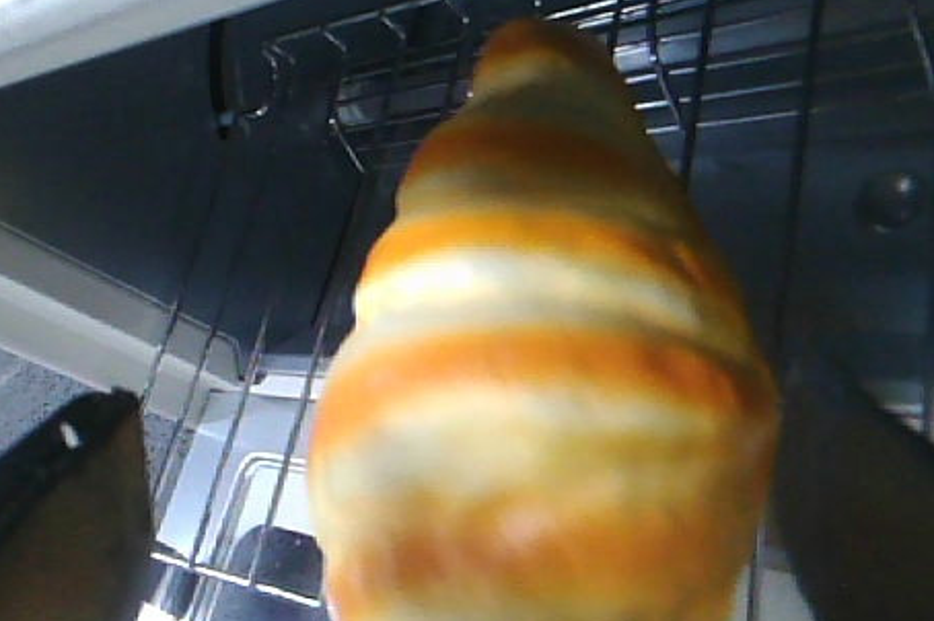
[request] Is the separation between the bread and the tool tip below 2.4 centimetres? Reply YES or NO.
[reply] YES.
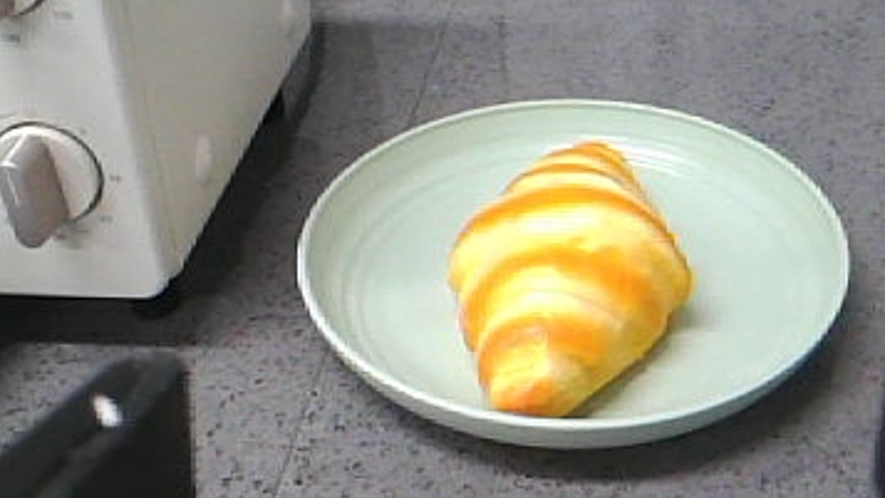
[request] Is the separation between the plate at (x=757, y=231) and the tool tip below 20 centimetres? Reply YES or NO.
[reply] NO.
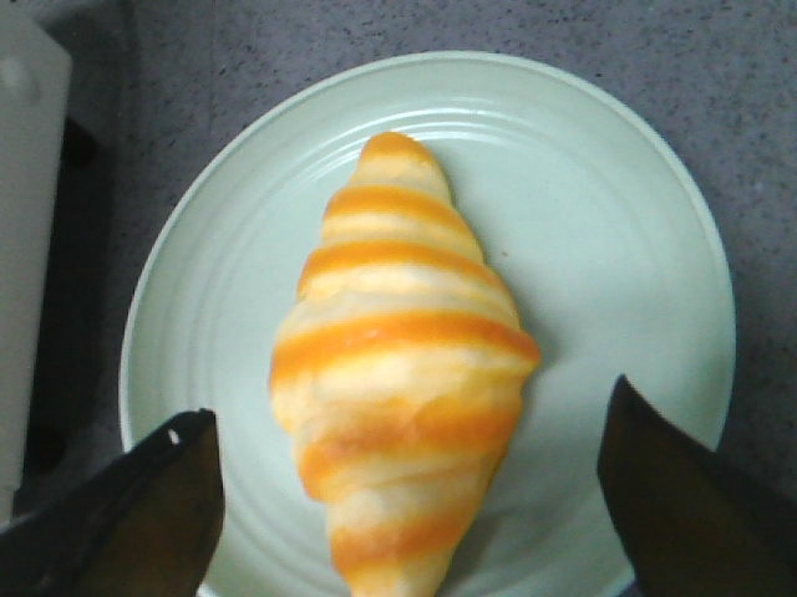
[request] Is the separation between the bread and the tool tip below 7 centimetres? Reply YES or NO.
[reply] YES.
